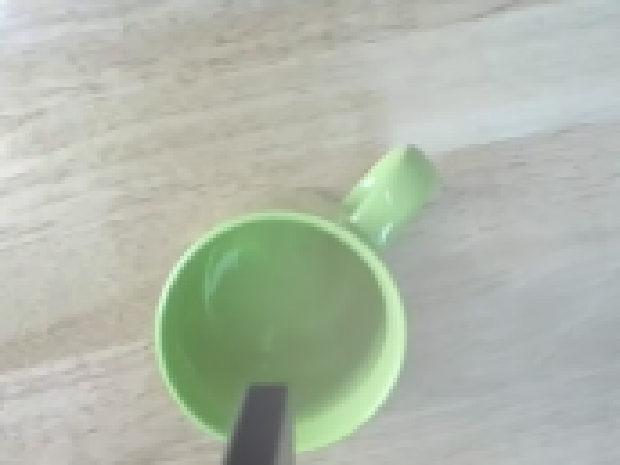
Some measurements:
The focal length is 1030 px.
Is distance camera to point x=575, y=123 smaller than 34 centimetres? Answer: Nope
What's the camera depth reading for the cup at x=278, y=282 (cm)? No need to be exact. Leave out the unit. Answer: 44
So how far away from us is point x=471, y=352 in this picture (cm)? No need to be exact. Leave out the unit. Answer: 45
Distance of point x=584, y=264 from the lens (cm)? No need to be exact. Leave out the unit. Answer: 44
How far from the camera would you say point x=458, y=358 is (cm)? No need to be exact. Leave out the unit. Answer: 45
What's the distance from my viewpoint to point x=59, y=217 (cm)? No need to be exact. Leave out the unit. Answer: 44
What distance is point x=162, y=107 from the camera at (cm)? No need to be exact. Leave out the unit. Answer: 44
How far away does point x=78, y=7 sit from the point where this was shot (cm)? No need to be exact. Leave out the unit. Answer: 43
